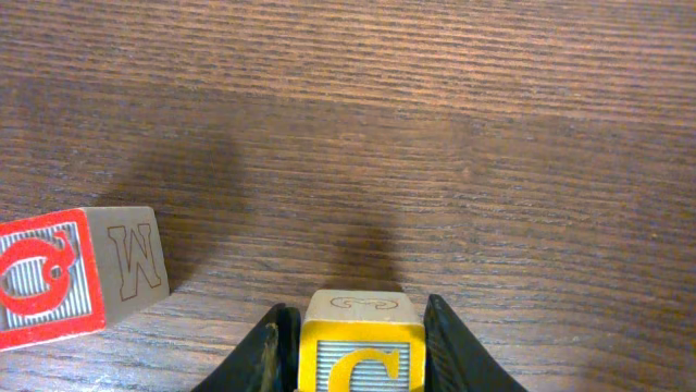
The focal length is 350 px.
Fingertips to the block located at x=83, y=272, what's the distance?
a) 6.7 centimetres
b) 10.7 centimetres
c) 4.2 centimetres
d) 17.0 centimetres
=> a) 6.7 centimetres
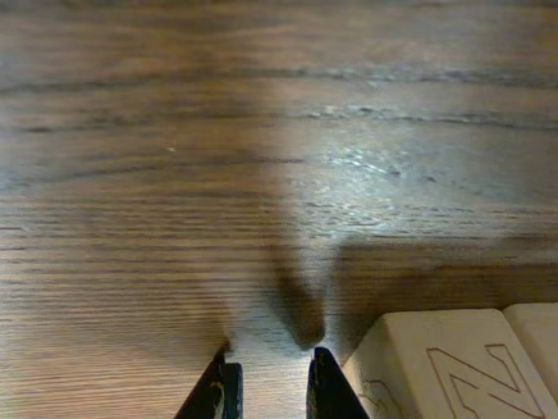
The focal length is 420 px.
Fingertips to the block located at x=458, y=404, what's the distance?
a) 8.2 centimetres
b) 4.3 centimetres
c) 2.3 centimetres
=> b) 4.3 centimetres
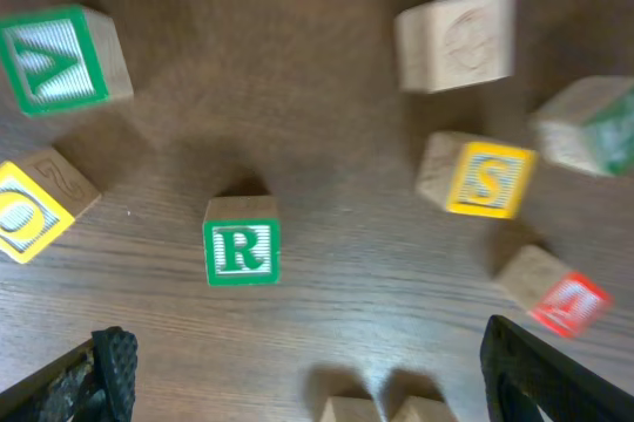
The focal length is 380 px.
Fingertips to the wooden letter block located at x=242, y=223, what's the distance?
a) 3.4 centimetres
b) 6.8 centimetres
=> b) 6.8 centimetres
